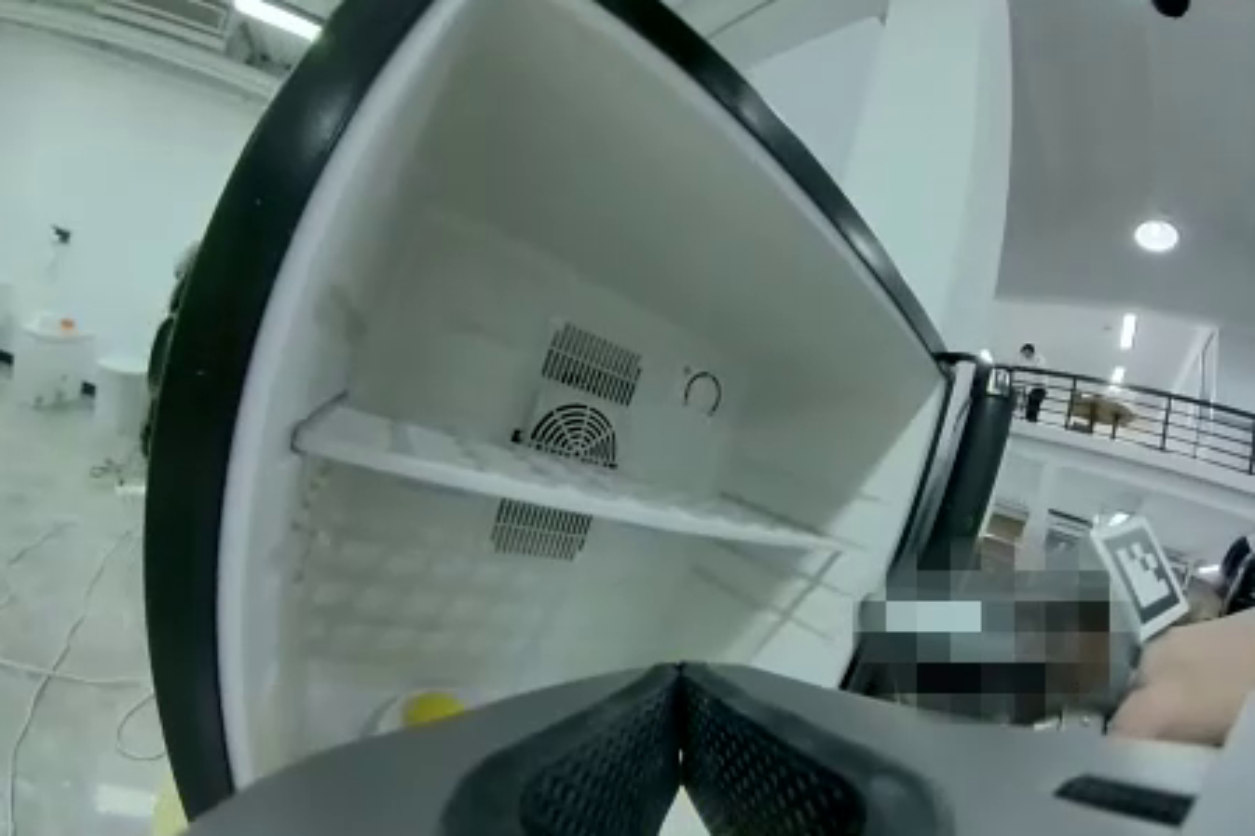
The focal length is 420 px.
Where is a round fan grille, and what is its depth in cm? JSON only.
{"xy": [574, 431], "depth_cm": 35.3}
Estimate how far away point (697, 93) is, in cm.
12.3
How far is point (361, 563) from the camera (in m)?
0.274
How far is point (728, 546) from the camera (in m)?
0.427
